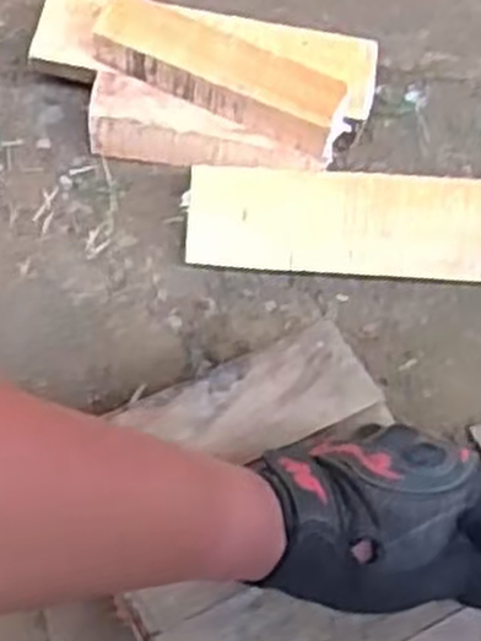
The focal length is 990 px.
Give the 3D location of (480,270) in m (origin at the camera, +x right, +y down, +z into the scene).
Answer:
(0.160, -0.033, 0.675)

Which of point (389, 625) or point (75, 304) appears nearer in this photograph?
point (389, 625)

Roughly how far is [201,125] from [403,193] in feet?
0.479

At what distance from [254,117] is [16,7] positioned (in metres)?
0.220

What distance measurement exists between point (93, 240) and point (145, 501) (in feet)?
1.111

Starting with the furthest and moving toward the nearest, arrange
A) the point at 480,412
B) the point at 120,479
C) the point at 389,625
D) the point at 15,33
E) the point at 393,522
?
the point at 15,33 > the point at 480,412 > the point at 389,625 > the point at 393,522 > the point at 120,479

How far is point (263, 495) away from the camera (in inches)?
16.72

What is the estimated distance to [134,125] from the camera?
686 millimetres

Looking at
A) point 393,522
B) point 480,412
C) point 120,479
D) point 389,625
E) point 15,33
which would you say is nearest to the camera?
point 120,479

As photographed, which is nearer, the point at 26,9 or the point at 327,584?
the point at 327,584

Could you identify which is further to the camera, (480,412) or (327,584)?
(480,412)

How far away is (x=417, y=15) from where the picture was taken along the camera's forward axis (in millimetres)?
775

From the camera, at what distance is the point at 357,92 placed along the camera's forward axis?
0.710 m

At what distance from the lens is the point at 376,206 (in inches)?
26.43

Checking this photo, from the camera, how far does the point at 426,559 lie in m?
0.461

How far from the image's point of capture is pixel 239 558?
16.65 inches

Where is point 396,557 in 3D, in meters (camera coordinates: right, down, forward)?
(0.072, 0.109, 0.453)

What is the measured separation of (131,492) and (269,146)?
14.37 inches

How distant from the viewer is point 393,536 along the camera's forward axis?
0.452 m

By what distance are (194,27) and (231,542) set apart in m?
0.392

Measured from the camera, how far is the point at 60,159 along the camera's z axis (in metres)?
0.723

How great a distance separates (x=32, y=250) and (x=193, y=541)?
339 mm

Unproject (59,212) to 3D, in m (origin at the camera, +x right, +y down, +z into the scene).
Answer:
(-0.129, -0.077, 0.704)
